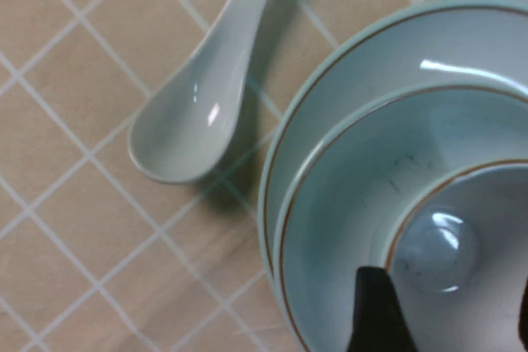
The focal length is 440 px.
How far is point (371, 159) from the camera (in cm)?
18.4
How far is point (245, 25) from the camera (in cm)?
19.7
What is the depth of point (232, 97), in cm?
19.5
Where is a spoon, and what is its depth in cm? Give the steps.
Pixel: (181, 130)
Endpoints: (148, 176), (253, 42)
Size in pixels = sqrt((253 - 148)^2 + (176 - 42)^2) = 170 px
Physical size: about 7.3 cm
Distance from the camera = focal length * physical size / size in pixels = 440 * 7.3 / 170 = 18.9 cm
